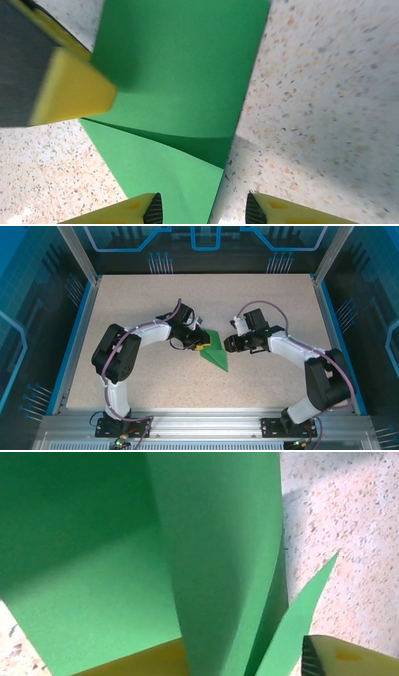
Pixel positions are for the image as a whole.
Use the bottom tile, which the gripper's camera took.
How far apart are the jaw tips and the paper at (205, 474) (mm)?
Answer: Roughly 53 mm.
